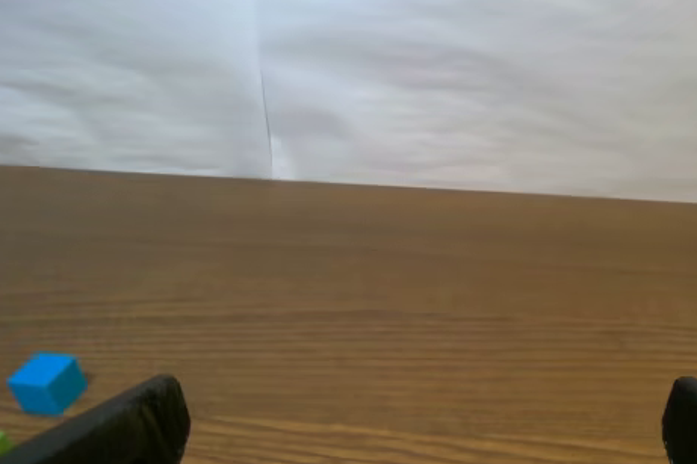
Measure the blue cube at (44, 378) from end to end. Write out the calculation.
True span ~ 3.9 cm
Opposite edges: (27, 361), (70, 405)
Apparent span = sqrt((70 - 27)**2 + (405 - 361)**2) = 62 px
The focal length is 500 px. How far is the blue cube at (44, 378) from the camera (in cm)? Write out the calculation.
Distance = focal length * true span / apparent span = 500 * 3.9 / 62 = 31.5 cm
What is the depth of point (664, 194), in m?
0.64
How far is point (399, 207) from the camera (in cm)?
59.9
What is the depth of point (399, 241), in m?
0.53
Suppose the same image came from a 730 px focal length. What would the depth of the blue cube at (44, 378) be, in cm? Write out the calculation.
Distance = focal length * true span / apparent span = 730 * 3.9 / 62 = 45.9 cm
